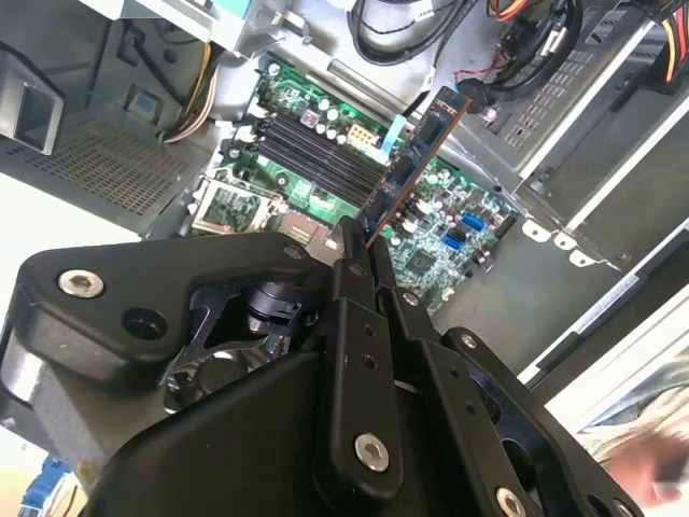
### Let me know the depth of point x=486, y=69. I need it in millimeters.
319 mm

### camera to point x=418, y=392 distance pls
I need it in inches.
4 in

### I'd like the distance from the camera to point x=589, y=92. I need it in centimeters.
20 cm

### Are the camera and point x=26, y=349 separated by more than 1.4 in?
yes

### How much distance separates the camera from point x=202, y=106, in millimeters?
322 mm

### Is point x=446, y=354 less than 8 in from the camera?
yes

